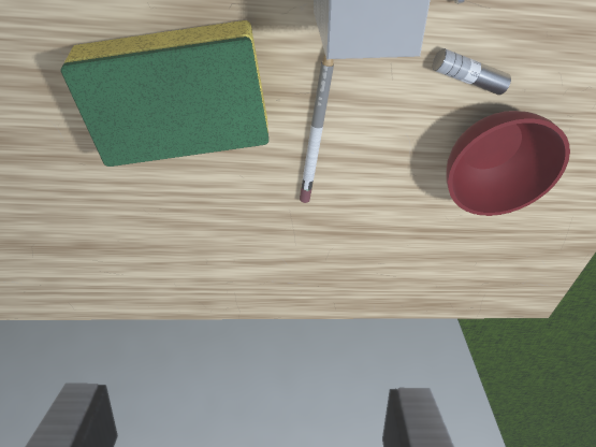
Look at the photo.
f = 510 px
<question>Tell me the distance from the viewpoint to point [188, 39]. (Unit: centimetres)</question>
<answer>28.6</answer>
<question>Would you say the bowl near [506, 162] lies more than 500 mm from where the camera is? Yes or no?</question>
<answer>no</answer>
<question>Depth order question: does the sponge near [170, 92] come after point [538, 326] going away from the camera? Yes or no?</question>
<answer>no</answer>
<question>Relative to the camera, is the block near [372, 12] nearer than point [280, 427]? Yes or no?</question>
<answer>yes</answer>
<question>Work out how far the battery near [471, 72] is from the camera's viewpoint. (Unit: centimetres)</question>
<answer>31.8</answer>
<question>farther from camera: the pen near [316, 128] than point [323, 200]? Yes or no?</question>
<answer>no</answer>
